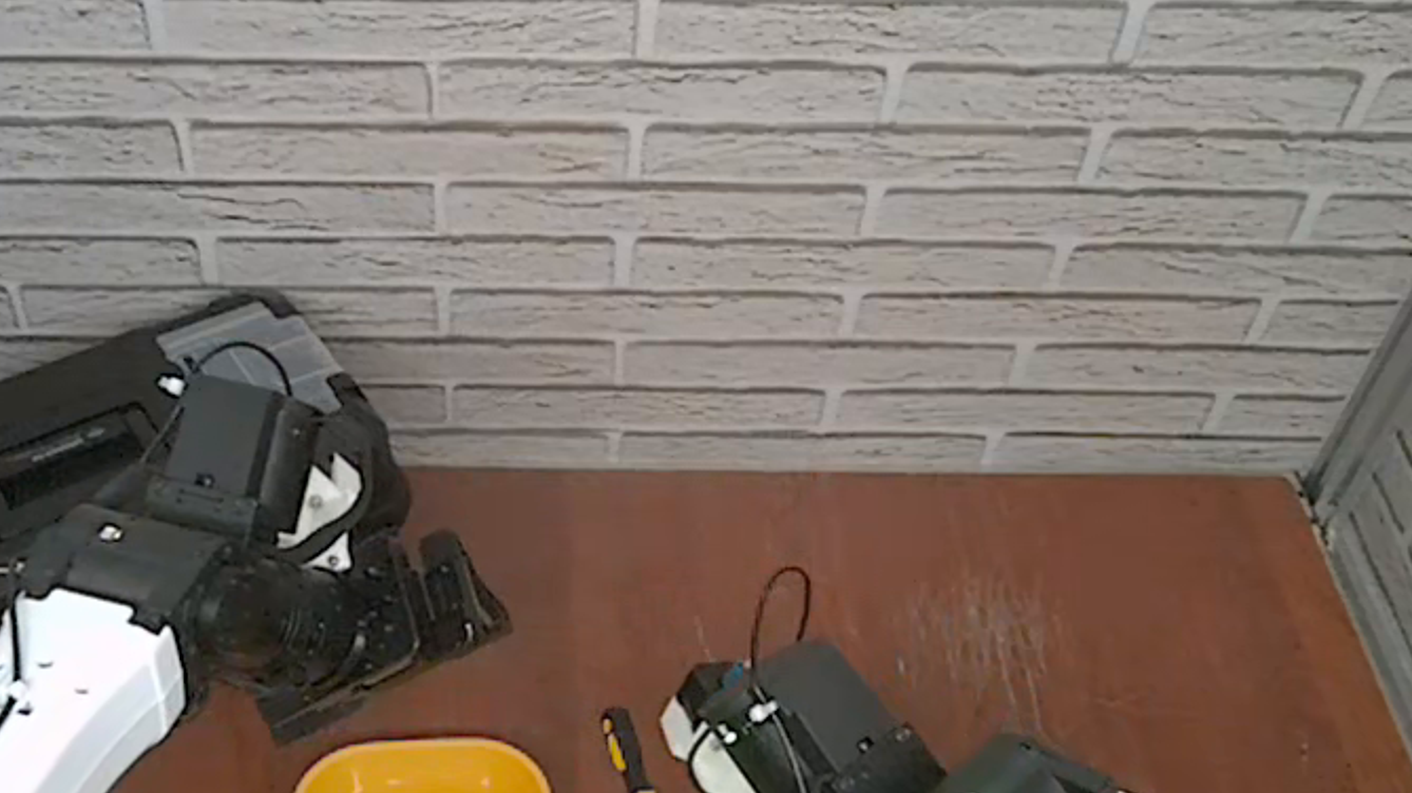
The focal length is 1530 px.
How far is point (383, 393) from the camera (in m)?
1.209
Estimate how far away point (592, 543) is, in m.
1.205
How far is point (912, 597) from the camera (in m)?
1.155
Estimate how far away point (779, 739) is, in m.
0.647
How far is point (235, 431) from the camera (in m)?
0.662
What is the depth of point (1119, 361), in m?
1.191
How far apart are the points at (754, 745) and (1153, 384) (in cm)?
71.7
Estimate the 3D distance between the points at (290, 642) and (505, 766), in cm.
30.2
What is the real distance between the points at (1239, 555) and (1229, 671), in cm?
13.2
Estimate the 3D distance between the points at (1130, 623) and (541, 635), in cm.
43.9
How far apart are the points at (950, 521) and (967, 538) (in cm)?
2.0
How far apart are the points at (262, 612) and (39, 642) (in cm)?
10.8
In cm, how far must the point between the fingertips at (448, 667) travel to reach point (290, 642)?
15.4
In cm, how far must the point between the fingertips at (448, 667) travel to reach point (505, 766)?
15.4
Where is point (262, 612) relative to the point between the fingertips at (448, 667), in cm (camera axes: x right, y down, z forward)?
-6.9, -2.9, -19.4
